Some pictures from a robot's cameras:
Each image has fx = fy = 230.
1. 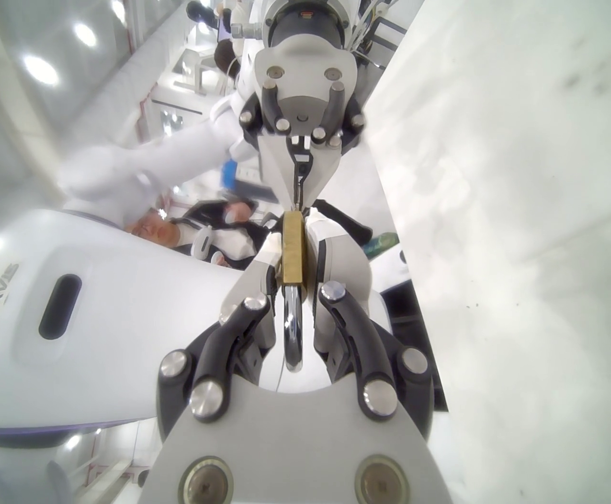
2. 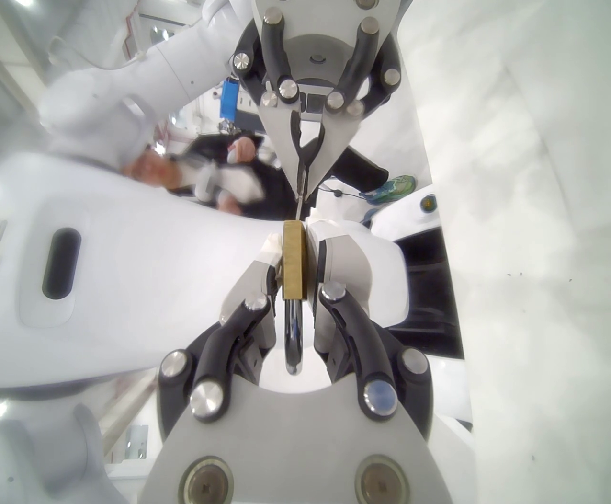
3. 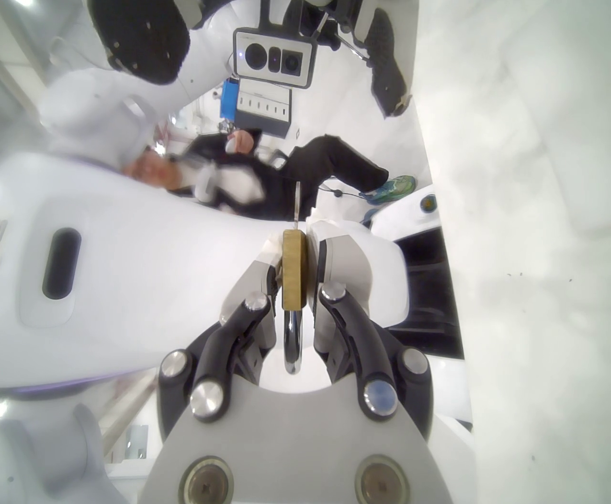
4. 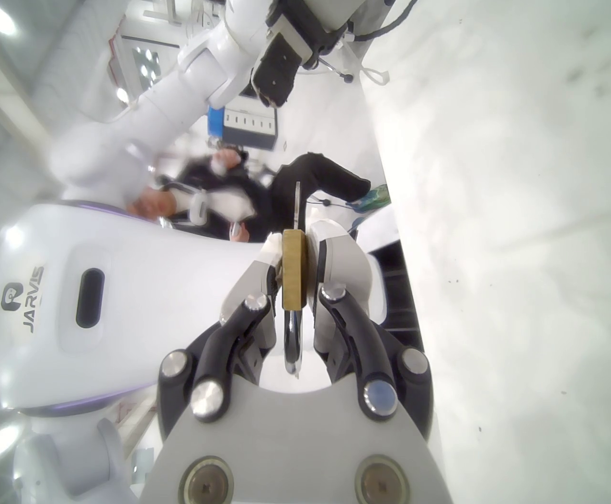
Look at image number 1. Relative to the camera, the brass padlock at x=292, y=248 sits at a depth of 4.1 inches.
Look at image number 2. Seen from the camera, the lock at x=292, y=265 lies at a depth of 4.2 inches.
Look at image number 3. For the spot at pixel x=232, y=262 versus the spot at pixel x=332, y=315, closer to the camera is the spot at pixel x=332, y=315.
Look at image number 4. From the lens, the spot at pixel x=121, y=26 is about 135.2 inches away.
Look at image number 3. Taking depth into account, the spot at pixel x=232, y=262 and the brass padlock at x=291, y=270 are 9.2 inches apart.
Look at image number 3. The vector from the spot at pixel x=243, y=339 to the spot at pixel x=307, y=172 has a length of 39.2 inches.
